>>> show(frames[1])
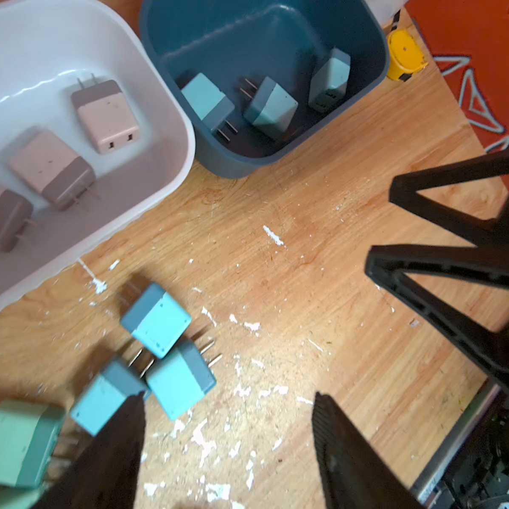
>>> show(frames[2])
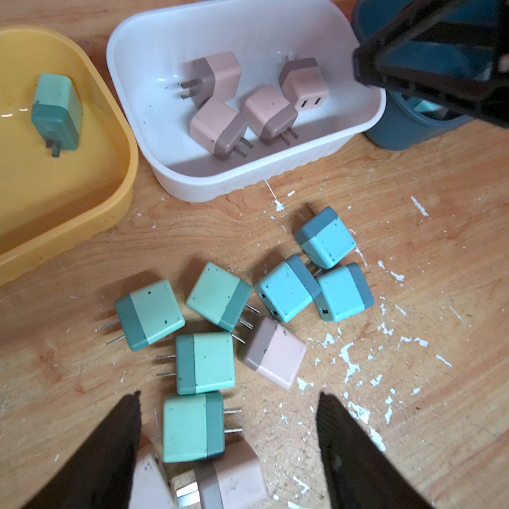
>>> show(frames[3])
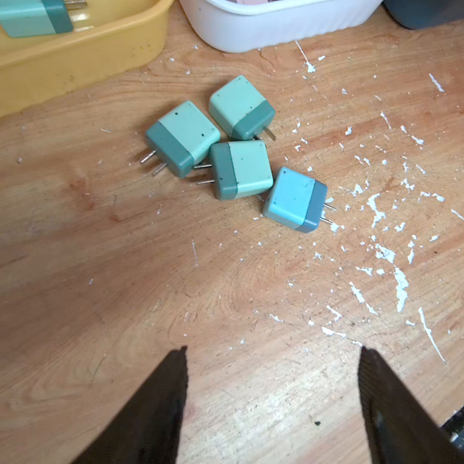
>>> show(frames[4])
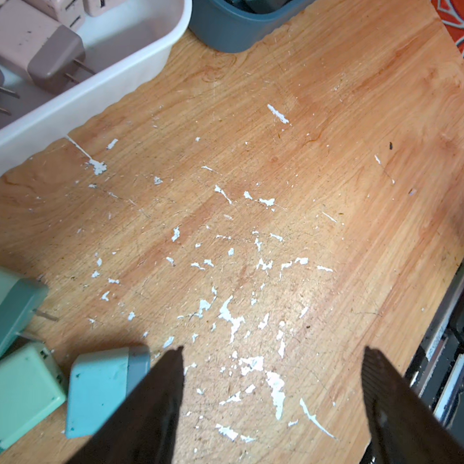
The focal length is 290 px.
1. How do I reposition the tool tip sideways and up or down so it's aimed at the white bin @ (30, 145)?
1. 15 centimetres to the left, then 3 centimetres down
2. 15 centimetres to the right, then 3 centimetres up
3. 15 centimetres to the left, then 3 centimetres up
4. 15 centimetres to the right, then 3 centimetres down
3. 15 centimetres to the left, then 3 centimetres up
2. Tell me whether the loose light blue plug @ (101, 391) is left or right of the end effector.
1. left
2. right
1. left
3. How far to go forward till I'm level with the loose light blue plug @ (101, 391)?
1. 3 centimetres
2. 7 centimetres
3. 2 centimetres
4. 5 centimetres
4. 5 centimetres
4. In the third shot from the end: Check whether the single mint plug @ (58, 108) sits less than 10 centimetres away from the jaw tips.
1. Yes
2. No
2. No
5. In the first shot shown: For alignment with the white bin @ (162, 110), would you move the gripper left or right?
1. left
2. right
1. left
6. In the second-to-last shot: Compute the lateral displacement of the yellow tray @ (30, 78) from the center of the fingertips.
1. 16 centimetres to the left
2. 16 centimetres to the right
1. 16 centimetres to the left
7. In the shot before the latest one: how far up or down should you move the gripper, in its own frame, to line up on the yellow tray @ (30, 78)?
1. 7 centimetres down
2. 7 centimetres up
2. 7 centimetres up
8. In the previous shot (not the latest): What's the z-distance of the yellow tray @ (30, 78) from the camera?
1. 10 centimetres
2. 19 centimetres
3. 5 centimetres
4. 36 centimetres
2. 19 centimetres
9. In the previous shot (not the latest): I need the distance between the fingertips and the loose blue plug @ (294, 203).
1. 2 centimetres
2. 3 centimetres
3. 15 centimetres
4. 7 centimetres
3. 15 centimetres
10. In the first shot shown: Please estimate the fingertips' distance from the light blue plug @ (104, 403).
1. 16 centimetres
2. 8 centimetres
1. 16 centimetres
